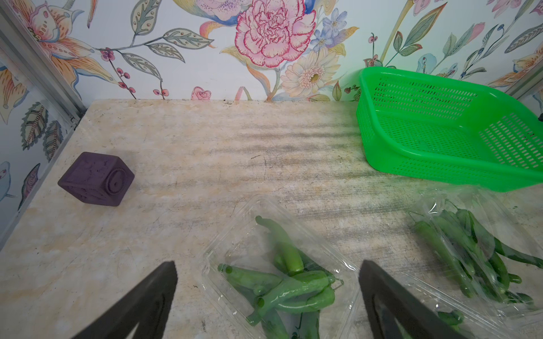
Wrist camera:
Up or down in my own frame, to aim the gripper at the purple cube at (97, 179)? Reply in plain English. It's down.
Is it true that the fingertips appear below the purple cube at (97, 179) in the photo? Yes.
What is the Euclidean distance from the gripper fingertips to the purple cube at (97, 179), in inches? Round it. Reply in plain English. 12 inches.
